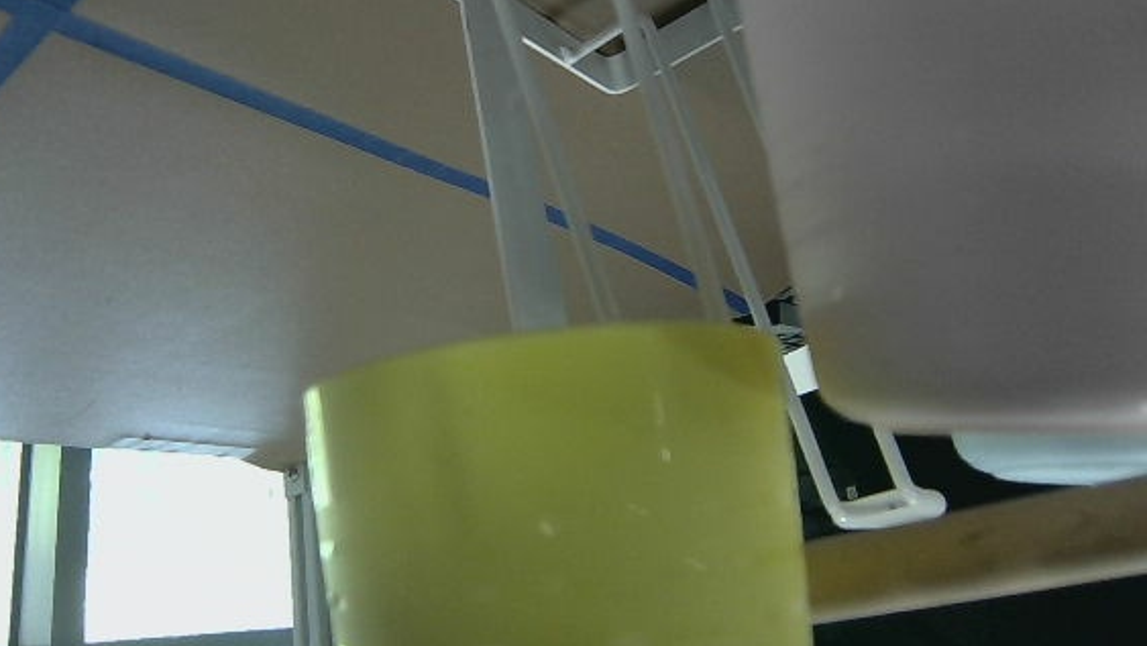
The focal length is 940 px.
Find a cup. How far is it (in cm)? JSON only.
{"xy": [561, 545], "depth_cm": 9.1}
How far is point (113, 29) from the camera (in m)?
0.262
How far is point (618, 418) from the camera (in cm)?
9.4
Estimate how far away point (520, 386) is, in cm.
9.4
